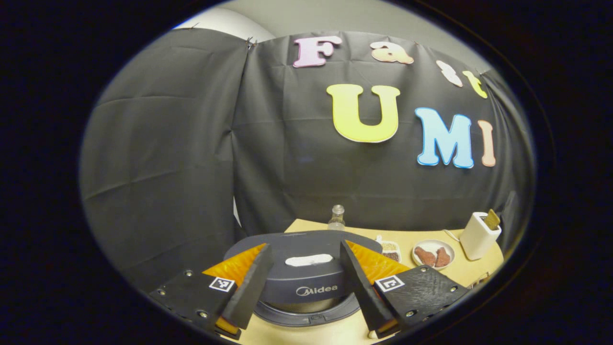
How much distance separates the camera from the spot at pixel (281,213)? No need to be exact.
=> Approximately 85 cm
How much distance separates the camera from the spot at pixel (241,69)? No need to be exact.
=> Approximately 76 cm
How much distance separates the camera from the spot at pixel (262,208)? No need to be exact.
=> Approximately 87 cm
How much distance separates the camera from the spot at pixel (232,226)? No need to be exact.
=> Approximately 80 cm
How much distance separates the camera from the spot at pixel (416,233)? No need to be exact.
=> Approximately 57 cm
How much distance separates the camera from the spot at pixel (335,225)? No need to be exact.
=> Approximately 53 cm
